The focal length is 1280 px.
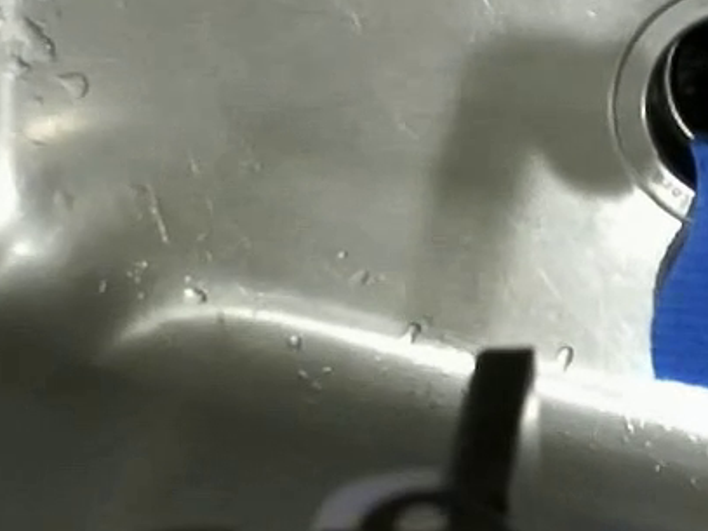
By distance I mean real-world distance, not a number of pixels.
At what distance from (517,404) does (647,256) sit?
1.483 ft

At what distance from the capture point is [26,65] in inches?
23.57

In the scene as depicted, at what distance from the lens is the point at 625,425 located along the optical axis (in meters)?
0.60

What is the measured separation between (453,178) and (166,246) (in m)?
0.14

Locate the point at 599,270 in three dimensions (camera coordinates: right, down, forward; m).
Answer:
(0.113, 0.002, 0.587)

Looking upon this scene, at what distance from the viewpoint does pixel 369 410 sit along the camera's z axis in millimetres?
612

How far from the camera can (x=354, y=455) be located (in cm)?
59.3

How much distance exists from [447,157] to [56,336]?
0.20 m

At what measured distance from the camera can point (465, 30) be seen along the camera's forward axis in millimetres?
549

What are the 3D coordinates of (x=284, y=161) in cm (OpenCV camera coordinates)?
(-2.9, -4.7, 59.7)

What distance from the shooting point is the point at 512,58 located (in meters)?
0.55

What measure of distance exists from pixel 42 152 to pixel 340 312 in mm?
149

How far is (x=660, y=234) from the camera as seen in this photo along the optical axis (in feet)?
1.88

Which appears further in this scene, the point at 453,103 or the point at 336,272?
the point at 336,272

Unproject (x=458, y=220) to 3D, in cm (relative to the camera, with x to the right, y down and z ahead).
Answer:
(4.8, -2.1, 59.2)

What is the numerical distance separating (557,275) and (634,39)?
121 millimetres

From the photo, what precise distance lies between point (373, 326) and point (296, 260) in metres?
0.05

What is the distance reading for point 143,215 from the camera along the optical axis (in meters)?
0.62

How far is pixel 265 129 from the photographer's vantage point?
592 mm
